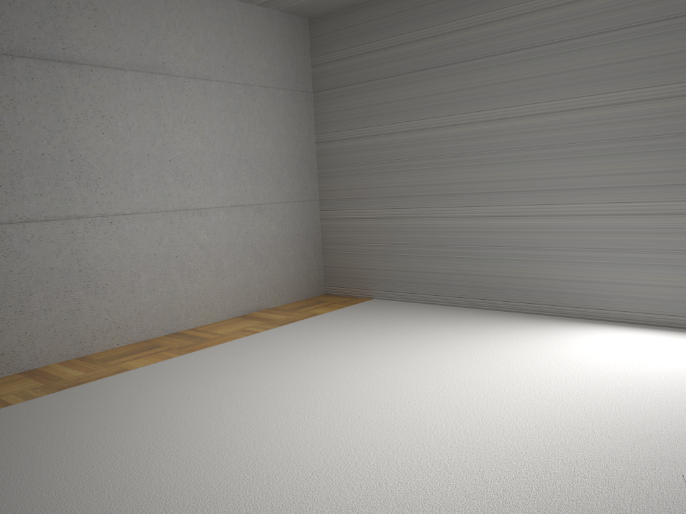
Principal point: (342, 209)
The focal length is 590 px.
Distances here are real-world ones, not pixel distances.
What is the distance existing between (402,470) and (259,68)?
4585 mm

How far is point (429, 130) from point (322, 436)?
140 inches

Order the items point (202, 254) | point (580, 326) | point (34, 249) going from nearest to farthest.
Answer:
point (34, 249) → point (580, 326) → point (202, 254)

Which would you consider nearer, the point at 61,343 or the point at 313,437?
the point at 313,437

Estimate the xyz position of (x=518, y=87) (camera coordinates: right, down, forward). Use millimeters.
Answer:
(1529, -1065, 5150)

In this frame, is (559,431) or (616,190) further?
(616,190)

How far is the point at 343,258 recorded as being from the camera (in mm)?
6591

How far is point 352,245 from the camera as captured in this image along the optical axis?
21.3 ft

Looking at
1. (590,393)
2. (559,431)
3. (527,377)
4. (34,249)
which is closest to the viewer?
(559,431)

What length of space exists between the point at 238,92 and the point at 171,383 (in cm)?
310

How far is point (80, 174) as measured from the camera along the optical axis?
15.4 ft

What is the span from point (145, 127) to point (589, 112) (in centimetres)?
372

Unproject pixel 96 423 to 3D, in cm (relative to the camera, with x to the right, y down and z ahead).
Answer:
(-134, 117, 323)

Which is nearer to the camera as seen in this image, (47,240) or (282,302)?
(47,240)

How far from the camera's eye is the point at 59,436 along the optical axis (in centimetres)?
308

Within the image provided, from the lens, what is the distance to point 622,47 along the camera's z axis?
4.59 meters

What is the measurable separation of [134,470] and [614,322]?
12.4ft

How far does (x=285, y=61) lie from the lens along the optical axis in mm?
6419

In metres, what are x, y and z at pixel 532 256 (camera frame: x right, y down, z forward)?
(1.65, 0.41, 5.17)

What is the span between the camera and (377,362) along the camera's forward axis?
159 inches

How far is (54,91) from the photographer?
4.54 m

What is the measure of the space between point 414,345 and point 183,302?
221 centimetres

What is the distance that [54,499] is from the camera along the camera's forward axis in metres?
2.42
